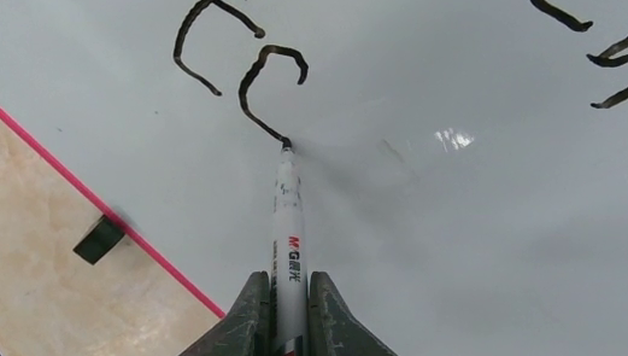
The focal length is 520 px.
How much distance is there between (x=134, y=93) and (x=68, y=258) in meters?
0.131

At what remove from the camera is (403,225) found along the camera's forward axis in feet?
0.603

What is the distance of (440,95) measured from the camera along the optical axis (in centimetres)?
15.0

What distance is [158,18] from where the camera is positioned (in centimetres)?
17.4

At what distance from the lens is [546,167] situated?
149 mm

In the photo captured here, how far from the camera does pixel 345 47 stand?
0.154 m

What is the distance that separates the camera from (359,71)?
0.156m

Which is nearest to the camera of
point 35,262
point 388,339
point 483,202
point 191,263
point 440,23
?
point 440,23

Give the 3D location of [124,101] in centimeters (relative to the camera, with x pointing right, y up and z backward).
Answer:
(-7.4, 2.9, -20.5)

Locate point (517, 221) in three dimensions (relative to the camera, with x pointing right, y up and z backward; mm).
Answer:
(64, -14, -163)

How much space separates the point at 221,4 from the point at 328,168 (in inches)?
2.50

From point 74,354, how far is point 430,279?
0.213 metres

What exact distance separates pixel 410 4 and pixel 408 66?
0.058 ft

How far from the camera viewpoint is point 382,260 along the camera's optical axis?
0.650ft

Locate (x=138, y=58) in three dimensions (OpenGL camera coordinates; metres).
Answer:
(-0.063, 0.043, -0.189)

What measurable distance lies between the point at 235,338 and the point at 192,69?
118 millimetres

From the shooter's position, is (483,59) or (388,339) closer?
(483,59)

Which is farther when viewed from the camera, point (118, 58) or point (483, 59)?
point (118, 58)

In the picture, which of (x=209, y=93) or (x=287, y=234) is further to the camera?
(x=209, y=93)

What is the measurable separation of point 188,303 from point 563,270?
0.670 feet

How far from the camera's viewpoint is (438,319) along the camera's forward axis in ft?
0.672

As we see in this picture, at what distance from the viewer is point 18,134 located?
0.246 m

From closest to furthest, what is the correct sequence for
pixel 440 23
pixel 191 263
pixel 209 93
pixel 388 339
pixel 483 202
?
pixel 440 23 < pixel 483 202 < pixel 209 93 < pixel 388 339 < pixel 191 263
